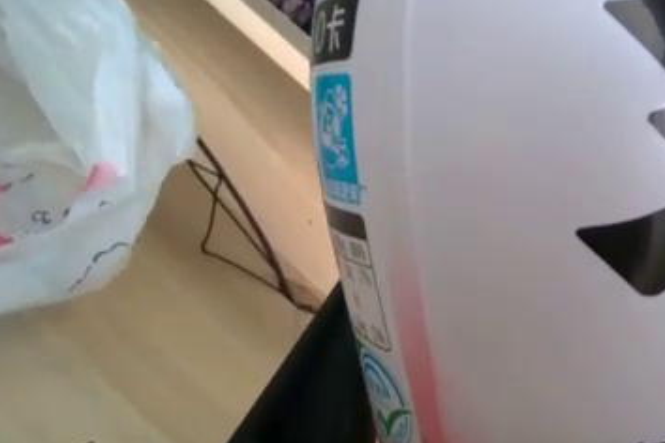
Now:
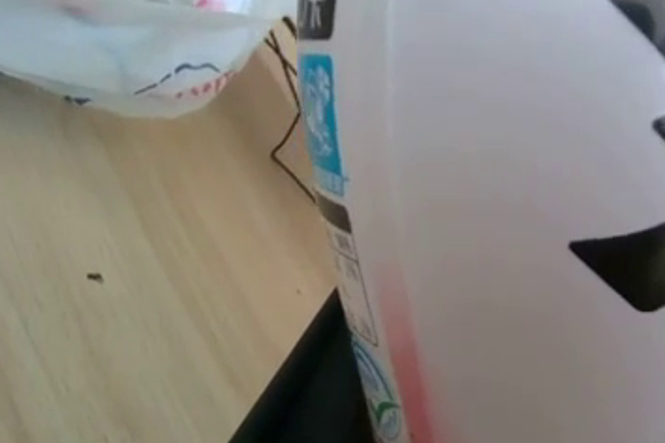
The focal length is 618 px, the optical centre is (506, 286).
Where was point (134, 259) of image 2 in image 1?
[113, 416]
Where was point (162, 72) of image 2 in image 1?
[83, 266]
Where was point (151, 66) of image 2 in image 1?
[72, 265]
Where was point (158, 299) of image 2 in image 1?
[142, 441]
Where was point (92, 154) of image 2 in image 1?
[51, 339]
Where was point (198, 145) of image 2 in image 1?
[134, 278]
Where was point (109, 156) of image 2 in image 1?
[65, 333]
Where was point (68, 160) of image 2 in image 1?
[34, 355]
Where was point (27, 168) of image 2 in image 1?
[6, 380]
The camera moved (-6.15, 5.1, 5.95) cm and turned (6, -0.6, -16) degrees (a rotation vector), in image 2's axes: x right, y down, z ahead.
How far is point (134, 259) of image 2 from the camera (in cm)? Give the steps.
Match in image 1: (113, 416)
Lens distortion: small
Without the rotation = (113, 416) rotated by (-6, 0.6, 16) degrees = (85, 368)
Parallax in y = 368 - 259 = 109 px
Pixels from centre = 368 - 286 = 82 px
Depth = (focal length * move down - pixels from centre * move ahead) / parallax = (618 * 5.1 - 82 * 5.95) / 109 = (3151.8 - 487.9) / 109 = 2663.9 / 109 = 24.4 cm
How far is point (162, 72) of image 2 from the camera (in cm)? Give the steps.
Match in image 1: (83, 266)
Lens distortion: small
Without the rotation = (83, 266) rotated by (-6, 0.6, 16) degrees = (108, 216)
Parallax in y = 216 - 72 = 144 px
Pixels from centre = 216 - 286 = -70 px
Depth = (focal length * move down - pixels from centre * move ahead) / parallax = (618 * 5.1 - (-70) * 5.95) / 144 = (3151.8 - (-416.5)) / 144 = 3568.3 / 144 = 24.8 cm
